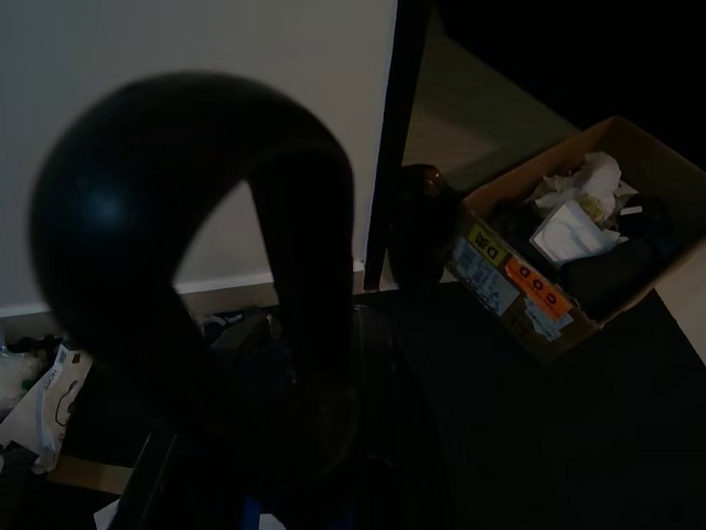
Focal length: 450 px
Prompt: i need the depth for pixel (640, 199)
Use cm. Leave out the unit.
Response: 85.3

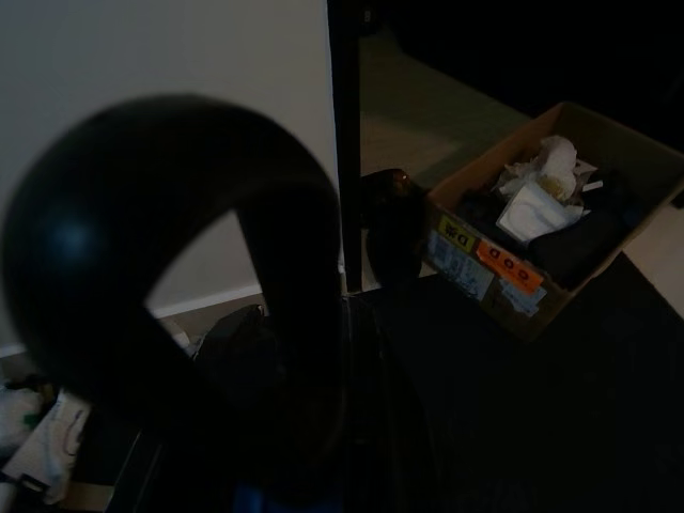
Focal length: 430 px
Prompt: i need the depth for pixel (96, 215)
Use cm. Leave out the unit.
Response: 4.2

